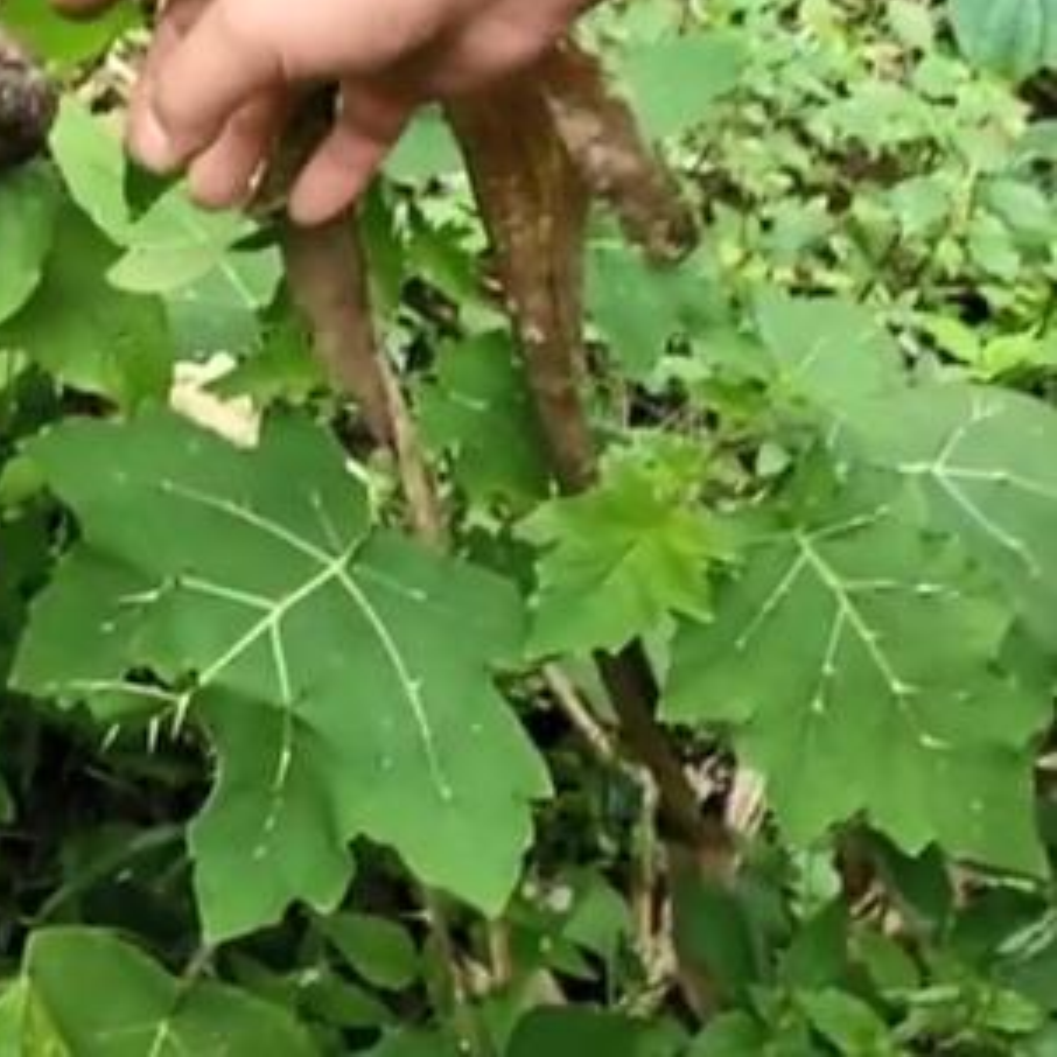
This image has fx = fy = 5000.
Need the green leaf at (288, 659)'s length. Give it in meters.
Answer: 0.19 m
